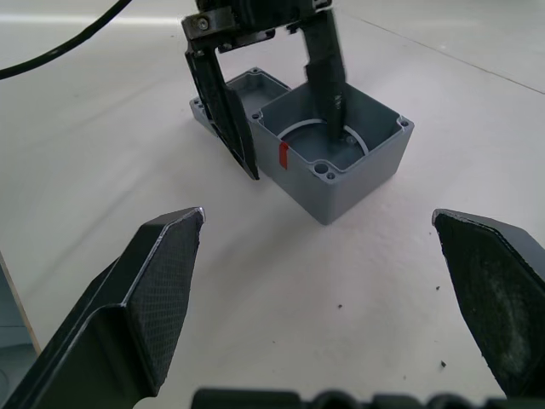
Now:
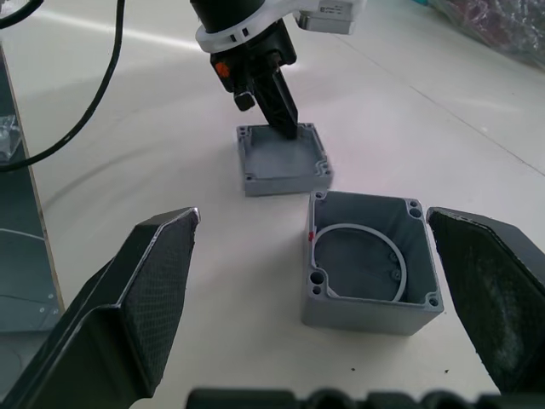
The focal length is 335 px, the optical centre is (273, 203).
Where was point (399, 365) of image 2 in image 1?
[387, 287]
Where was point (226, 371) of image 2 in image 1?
[206, 329]
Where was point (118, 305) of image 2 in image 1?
on the gripper
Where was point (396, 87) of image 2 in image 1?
[345, 20]
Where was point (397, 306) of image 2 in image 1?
moved
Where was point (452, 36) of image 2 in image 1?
out of view
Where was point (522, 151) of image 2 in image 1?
[482, 58]
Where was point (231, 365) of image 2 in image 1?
[210, 322]
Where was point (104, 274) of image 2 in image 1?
on the gripper
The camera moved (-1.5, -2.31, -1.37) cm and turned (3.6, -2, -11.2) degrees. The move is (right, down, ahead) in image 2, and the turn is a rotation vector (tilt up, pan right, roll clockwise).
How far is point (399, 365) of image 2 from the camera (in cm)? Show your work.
Match in image 1: (387, 287)
Lens distortion: small
Without the rotation = (387, 287) rotated by (-3.6, 2, 11.2) degrees = (381, 333)
Disparity in y = 333 - 365 = -32 px
Pixels from centre = 333 - 203 = 130 px
Depth = (focal length × move down - pixels from centre × move ahead) / disparity = (335 × (-2.31) - 130 × (-1.37)) / (-32) = (-773.85 - (-178.1)) / (-32) = -595.75 / (-32) = 18.6 cm
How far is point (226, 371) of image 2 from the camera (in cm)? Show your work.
Match in image 1: (206, 329)
Lens distortion: small
Without the rotation = (206, 329) rotated by (-3.6, 2, 11.2) degrees = (191, 338)
Disparity in x = 191 - 226 = -35 px
Pixels from centre = 191 - 273 = -82 px
Depth = (focal length × move right - pixels from centre × move ahead) / disparity = (335 × (-1.5) - (-82) × (-1.37)) / (-35) = (-502.5 - 112.34) / (-35) = -614.84 / (-35) = 17.6 cm
